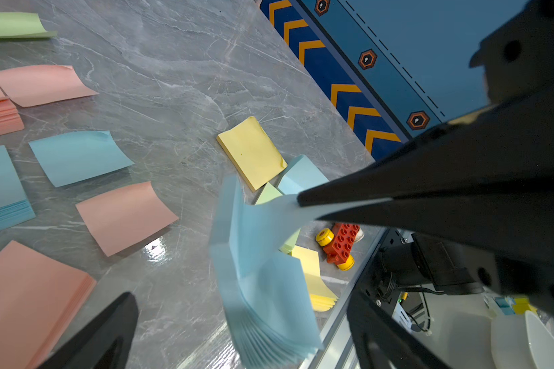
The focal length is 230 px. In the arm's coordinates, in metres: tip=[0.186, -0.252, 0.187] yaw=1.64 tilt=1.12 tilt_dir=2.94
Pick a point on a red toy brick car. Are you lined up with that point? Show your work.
Red toy brick car: pixel (340, 243)
Going straight down, the gripper lands at: (244, 303)
Offset right in the picture ~ 0.248 m
Offset up in the picture ~ 0.101 m
Picture right, in the arm's axes = (cos(yaw), sin(yaw)) = (cos(1.64), sin(1.64)) = (-0.069, 0.998)
Picture up, in the arm's axes = (-sin(yaw), cos(yaw)) = (-0.998, -0.069)
Move = offset right * picture right + offset up * picture up = 0.248 * (-0.069, 0.998) + 0.101 * (-0.998, -0.069) = (-0.118, 0.241) m
Goal = tip + move = (0.186, -0.252) + (-0.118, 0.241) = (0.068, -0.011) m
Length of the move = sqrt((-0.118)**2 + 0.241**2) = 0.268 m
Lined up (within 0.02 m)? 0.268 >= 0.02, so no
